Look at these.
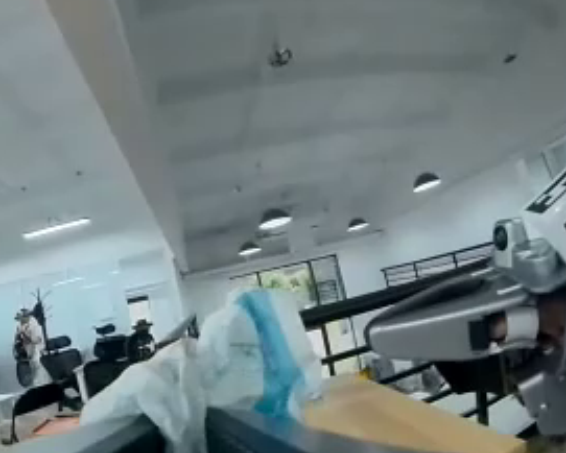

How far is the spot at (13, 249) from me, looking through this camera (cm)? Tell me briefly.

469 centimetres or so.

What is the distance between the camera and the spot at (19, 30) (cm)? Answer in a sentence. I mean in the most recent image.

The camera is 188 centimetres from the spot at (19, 30).

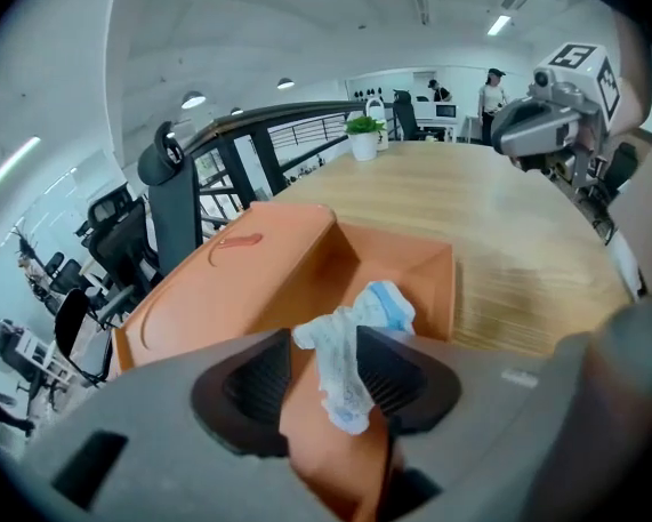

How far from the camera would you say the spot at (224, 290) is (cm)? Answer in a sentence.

I'd estimate 14 centimetres.

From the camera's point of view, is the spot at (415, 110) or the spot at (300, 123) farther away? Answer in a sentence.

The spot at (300, 123) is further away.

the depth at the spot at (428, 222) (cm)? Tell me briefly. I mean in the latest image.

Depth: 26 centimetres.

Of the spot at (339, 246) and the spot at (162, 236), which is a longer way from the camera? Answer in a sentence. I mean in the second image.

The spot at (162, 236) is deeper.

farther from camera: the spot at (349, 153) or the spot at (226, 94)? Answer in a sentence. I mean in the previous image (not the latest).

I'd go with the spot at (349, 153).

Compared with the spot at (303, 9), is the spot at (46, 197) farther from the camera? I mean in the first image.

yes

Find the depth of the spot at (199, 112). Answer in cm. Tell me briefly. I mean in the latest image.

Somewhere near 383 centimetres.

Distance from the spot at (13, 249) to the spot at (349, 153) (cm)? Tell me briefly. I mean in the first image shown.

Close to 734 centimetres.

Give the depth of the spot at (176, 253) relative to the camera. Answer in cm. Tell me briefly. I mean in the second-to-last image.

534 centimetres or so.

